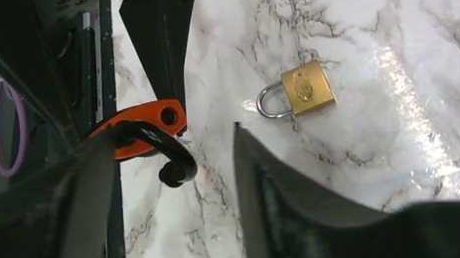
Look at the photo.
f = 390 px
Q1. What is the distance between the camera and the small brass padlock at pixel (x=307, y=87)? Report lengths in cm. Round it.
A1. 29 cm

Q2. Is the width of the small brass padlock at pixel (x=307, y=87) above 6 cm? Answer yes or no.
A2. no

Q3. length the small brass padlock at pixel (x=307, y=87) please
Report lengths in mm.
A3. 59 mm

